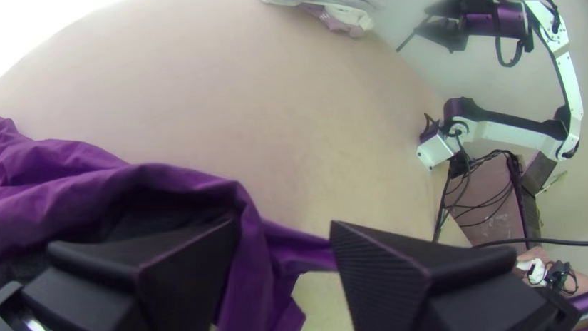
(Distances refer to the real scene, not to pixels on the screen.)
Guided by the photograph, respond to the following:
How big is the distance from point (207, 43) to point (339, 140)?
265 millimetres

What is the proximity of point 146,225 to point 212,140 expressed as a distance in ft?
0.430

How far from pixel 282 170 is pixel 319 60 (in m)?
0.246

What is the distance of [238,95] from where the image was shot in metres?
0.330

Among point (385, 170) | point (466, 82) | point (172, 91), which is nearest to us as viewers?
point (172, 91)

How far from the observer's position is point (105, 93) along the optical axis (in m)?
0.247

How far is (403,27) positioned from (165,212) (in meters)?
0.861

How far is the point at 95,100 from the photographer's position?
0.238 meters

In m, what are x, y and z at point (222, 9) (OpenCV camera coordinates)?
(-0.137, -0.304, 0.395)

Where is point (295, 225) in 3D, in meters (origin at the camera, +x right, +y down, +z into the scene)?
(0.002, 0.072, 0.289)

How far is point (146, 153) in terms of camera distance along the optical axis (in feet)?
0.811

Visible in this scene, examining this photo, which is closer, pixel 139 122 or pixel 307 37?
pixel 139 122

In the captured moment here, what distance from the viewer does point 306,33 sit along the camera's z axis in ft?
1.510

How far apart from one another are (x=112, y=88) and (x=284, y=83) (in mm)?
261

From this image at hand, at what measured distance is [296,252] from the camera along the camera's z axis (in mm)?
263

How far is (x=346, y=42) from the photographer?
0.508 meters

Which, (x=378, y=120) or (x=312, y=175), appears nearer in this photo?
(x=312, y=175)

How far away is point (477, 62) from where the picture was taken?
0.603 metres

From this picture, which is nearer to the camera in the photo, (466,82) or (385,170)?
(385,170)

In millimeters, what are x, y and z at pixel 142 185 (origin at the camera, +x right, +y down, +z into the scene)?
(-143, 20, 202)

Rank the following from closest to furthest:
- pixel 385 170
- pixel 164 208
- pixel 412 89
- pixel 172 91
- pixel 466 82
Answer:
pixel 164 208 < pixel 172 91 < pixel 385 170 < pixel 412 89 < pixel 466 82

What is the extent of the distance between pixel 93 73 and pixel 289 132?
0.306 m

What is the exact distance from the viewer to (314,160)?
1.108 ft
